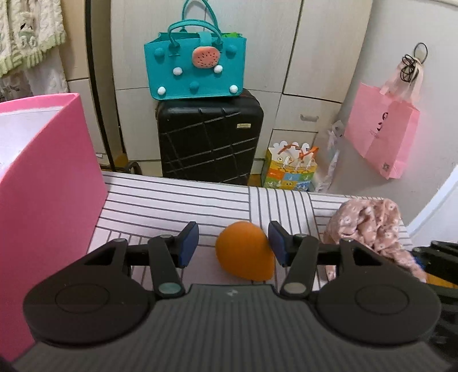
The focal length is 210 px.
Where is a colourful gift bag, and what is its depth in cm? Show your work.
Position in the image: (290, 169)
Edge pixels: (265, 163), (317, 168)
Size in the image = √((317 - 265)² + (168 - 163)²) = 52 px
True size ≈ 26.5 cm
Depth = focal length · true size / size in the image = 210 · 26.5 / 52 = 107.0 cm
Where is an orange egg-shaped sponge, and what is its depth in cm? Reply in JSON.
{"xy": [245, 250], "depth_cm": 13.5}
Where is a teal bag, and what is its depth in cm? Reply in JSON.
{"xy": [196, 69], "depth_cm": 57.2}
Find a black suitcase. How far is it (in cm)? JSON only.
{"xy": [210, 143], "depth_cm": 70.3}
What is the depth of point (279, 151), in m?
1.054
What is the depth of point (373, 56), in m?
0.661
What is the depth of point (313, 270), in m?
0.068
